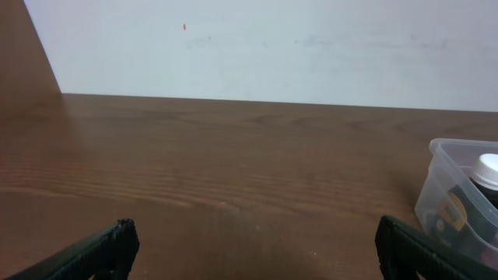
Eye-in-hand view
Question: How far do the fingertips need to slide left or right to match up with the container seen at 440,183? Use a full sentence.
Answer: The left/right gap between the gripper fingers and the container seen at 440,183 measures 0.200 m to the right.

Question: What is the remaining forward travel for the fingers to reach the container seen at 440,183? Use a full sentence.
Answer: In the pointing direction, the distance still to close between the jaws and the container seen at 440,183 is 0.148 m.

